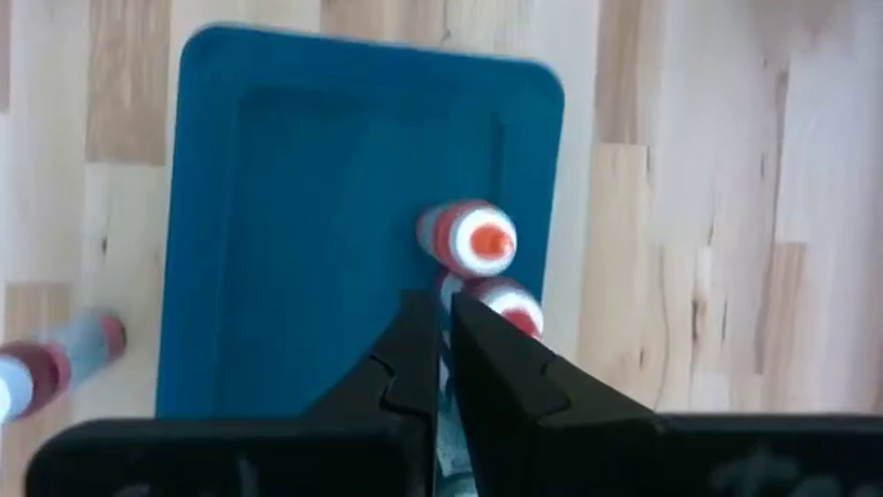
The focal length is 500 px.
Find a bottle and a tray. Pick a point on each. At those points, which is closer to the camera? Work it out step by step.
Bottle: pixel (34, 367), depth: about 22.2 cm
Tray: pixel (340, 132), depth: about 30.6 cm
Depths: 22.2 < 30.6
Answer: bottle
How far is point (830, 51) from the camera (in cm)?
32.8
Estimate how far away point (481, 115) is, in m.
0.309
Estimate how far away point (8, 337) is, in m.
0.295
